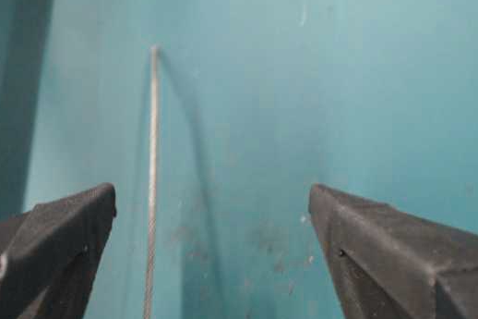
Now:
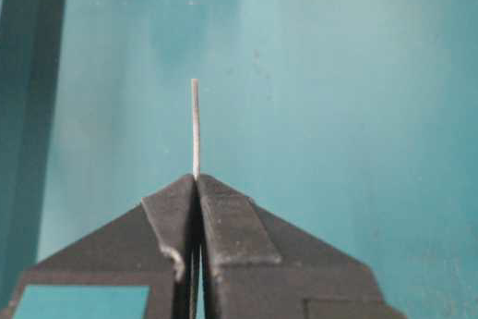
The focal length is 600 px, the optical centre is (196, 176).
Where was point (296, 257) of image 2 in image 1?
on the gripper
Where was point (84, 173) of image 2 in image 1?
[88, 104]
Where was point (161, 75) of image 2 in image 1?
out of view
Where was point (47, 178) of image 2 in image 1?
[40, 110]
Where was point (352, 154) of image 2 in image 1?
[439, 88]
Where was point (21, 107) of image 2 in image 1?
[7, 18]
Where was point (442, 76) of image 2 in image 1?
out of view
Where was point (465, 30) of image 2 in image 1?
out of view
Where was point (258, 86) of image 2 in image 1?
out of view
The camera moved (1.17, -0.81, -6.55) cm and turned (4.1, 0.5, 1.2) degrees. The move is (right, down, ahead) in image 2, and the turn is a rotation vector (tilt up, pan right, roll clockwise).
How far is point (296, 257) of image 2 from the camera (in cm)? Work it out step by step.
In image 1: it moves with the camera, so can't triangulate
Depth by eye ≈ 8.8 cm
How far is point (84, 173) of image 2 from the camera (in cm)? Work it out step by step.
In image 1: (88, 104)
Lens distortion: small
With the camera's turn undone = (88, 104) rotated by (-4.1, -0.5, -1.2) degrees = (82, 149)
Disparity in y = 149 - 173 = -24 px
Pixels from centre = 149 - 176 = -27 px
Depth = (focal length · move down - pixels from centre · move ahead) / disparity = (600 · (-0.81) - (-27) · (-6.55)) / (-24) = (-486 - 176.85) / (-24) = -662.85 / (-24) = 27.6 cm
